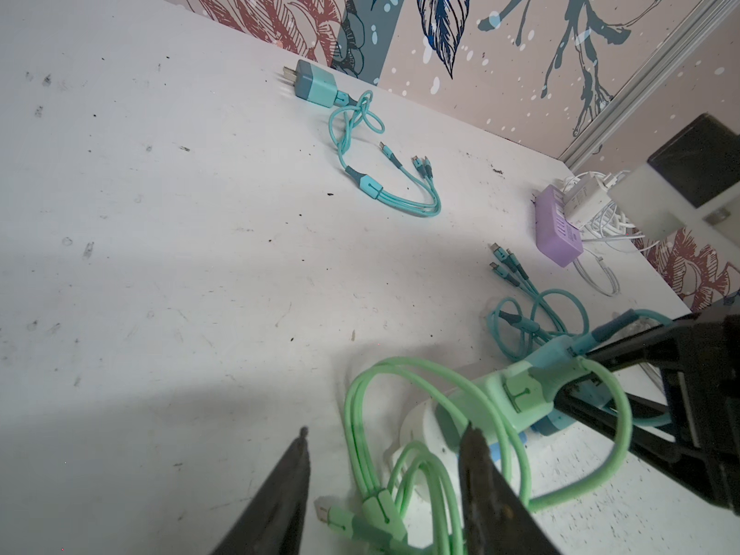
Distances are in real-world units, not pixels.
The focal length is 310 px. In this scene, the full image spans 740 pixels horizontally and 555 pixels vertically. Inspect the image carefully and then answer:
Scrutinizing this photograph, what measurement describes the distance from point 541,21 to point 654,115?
0.342 meters

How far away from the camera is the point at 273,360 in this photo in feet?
0.610

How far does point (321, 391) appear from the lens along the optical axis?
7.37 inches

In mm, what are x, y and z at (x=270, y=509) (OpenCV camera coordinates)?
(-21, 46, 68)

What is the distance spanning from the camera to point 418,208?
325mm

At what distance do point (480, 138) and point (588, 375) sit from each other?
1.694ft

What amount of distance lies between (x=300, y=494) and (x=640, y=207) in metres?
0.179

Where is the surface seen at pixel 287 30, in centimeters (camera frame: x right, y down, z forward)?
(-12.1, -34.2, 46.0)

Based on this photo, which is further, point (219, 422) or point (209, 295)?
point (209, 295)

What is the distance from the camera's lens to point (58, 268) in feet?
0.550

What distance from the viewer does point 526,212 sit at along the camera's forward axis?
1.548 feet

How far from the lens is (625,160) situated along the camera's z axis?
69.3cm

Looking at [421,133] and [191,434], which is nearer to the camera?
[191,434]

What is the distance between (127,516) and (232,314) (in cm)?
9.3

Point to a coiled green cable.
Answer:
(362, 442)

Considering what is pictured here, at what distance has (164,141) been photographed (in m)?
0.247

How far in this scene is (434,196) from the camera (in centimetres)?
35.7

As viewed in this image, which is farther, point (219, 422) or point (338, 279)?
point (338, 279)
